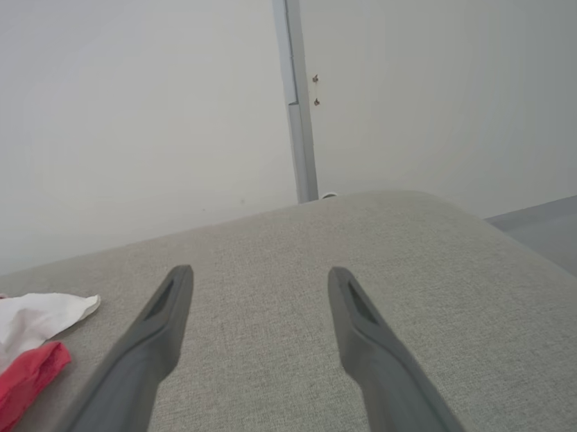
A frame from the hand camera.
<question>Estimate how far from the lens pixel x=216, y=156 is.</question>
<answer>553 mm</answer>
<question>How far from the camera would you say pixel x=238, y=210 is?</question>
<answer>601 mm</answer>
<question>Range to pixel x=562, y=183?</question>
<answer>885 mm</answer>
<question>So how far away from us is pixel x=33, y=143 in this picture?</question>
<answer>459 mm</answer>
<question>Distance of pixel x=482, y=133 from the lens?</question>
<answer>744 mm</answer>
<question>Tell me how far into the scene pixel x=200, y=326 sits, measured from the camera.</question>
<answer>260 mm</answer>
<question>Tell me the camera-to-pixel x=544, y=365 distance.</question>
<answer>219 mm</answer>
